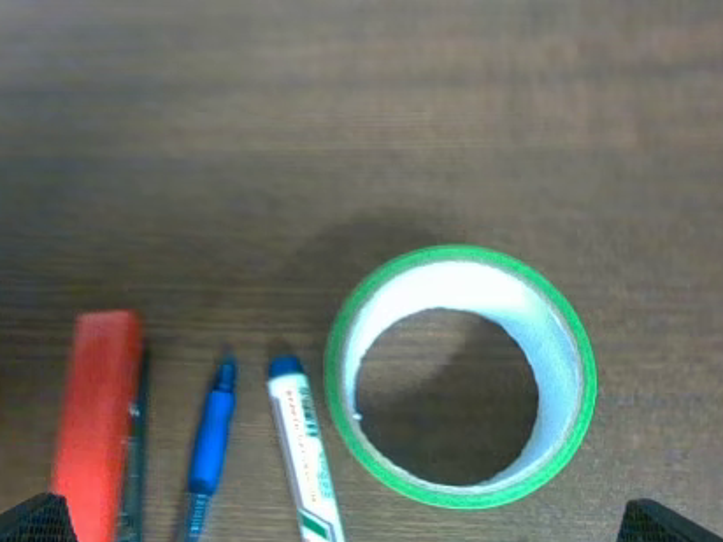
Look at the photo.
If the blue cap at x=285, y=365 were nudged slightly to the right from the camera's view, would the blue cap at x=285, y=365 and the green tape roll end up further apart or closer together?
A. closer together B. further apart
A.
If the blue cap at x=285, y=365 and the green tape roll traded places in a tray, with the green tape roll moving to where the blue cap at x=285, y=365 is, which way in the image would the green tape roll move, right or left?
A. left B. right
A.
Reading the image line by line, starting at the top like a page of text, which of the green tape roll or the blue cap at x=285, y=365 comes later?
A. the green tape roll B. the blue cap
B.
